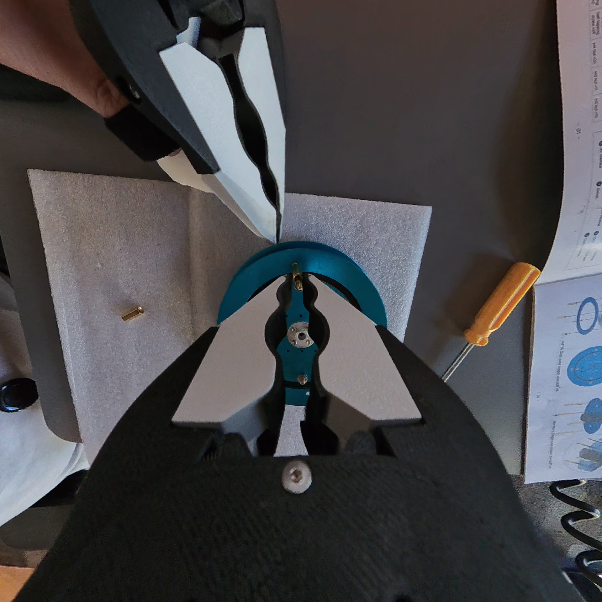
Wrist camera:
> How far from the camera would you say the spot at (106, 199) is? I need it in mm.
179 millimeters
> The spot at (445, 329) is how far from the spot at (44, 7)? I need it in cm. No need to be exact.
28 centimeters
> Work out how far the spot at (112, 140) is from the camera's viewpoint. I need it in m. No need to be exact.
0.17 meters
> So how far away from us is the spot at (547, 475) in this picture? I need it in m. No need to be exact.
0.25 meters
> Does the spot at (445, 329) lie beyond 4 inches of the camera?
yes
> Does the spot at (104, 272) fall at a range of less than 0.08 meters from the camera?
no
